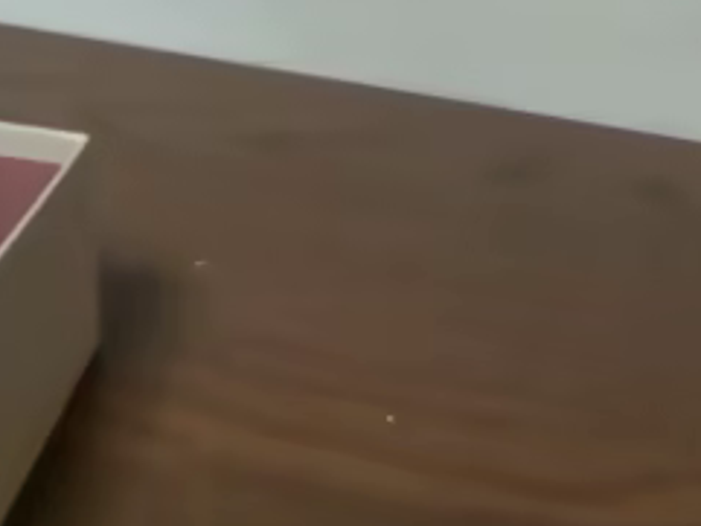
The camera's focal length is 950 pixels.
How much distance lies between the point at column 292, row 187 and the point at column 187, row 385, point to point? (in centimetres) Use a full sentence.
Between the point at column 292, row 187 and the point at column 187, row 385, the distance is 15.7 cm.
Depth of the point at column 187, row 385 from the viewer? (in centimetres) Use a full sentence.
From the lens, the point at column 187, row 385 is about 36.8 cm away.
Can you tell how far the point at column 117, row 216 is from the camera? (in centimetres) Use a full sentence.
Relative to the camera, the point at column 117, row 216 sits at a depth of 46.1 cm.
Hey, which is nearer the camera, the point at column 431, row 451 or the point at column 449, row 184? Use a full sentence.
When the point at column 431, row 451 and the point at column 449, row 184 are compared by distance to the camera, the closer is the point at column 431, row 451.
